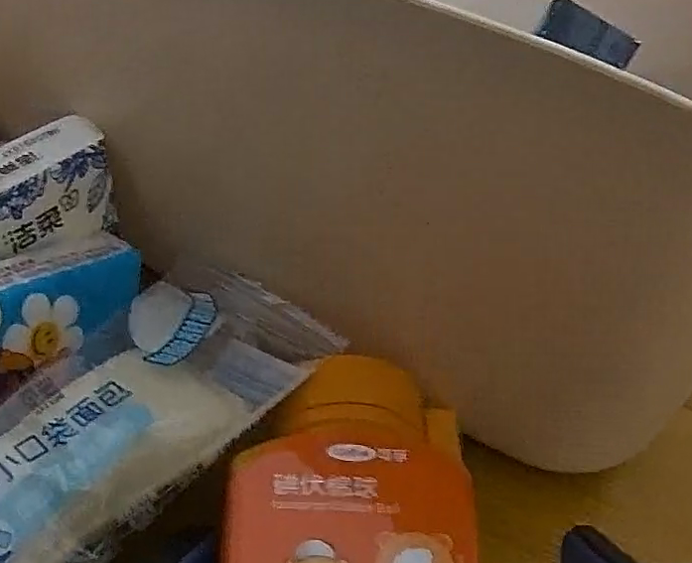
### What's the camera's distance to point (429, 316)?
16 centimetres

### I'd like the distance from the camera to point (375, 269).
16 centimetres

### Find the distance between point (390, 212) and the camera.
15 centimetres

